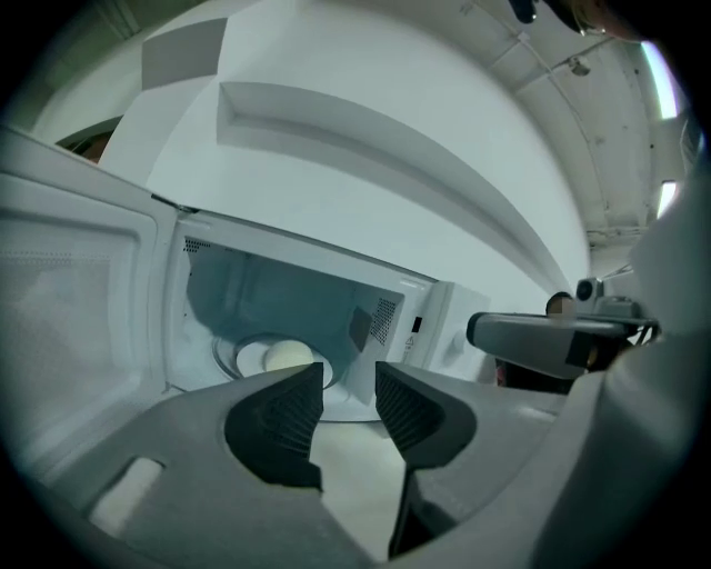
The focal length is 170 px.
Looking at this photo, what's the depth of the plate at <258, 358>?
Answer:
243mm
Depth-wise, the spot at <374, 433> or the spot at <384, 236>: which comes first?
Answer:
The spot at <374, 433>
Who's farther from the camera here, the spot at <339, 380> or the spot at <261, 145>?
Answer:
The spot at <261, 145>
